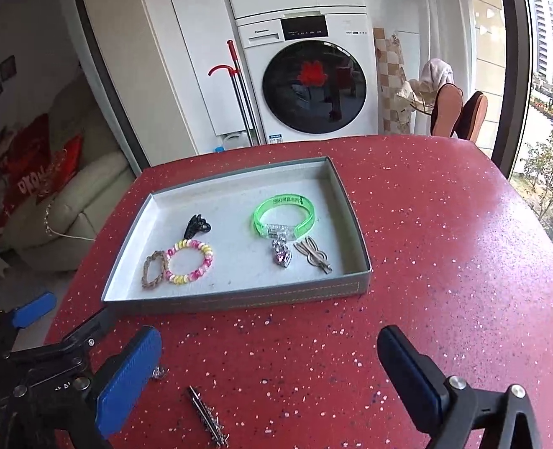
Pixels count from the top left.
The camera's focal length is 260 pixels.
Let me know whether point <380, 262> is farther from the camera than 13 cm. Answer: yes
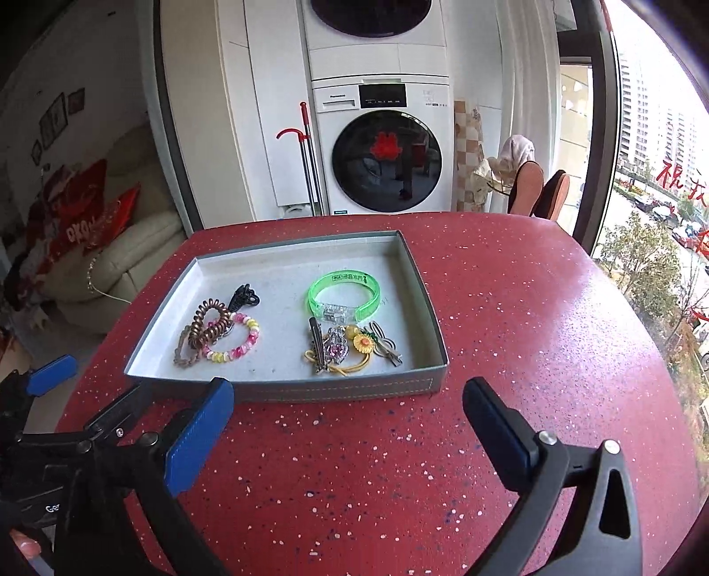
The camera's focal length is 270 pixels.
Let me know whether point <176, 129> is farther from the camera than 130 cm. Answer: no
